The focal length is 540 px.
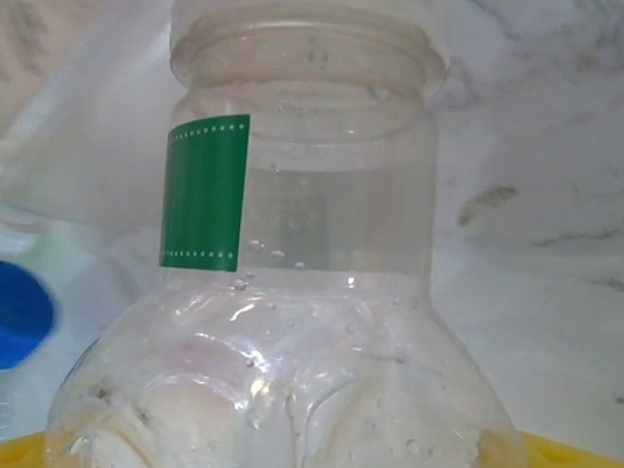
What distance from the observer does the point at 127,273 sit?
0.178 metres

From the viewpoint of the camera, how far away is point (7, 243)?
6.23 inches

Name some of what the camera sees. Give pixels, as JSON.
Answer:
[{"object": "clear white-capped bottle", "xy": [287, 373]}]

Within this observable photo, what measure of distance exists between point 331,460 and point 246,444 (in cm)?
1.0

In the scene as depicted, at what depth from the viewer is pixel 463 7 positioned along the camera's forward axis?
0.465 ft

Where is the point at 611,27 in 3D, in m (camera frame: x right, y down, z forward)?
(0.066, -0.046, 0.126)

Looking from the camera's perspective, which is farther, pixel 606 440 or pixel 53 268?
pixel 53 268

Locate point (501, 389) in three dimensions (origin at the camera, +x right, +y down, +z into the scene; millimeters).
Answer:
(43, 35, 123)

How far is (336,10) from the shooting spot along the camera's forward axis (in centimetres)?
8.0

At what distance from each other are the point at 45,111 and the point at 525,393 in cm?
12.9

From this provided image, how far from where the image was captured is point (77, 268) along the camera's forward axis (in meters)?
0.189

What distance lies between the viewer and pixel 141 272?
175 millimetres

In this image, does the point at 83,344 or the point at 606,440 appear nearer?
the point at 606,440

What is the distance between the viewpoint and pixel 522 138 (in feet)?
0.427

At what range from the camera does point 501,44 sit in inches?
5.35

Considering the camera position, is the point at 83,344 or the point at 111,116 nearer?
the point at 111,116

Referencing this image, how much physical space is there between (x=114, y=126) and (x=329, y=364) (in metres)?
0.092
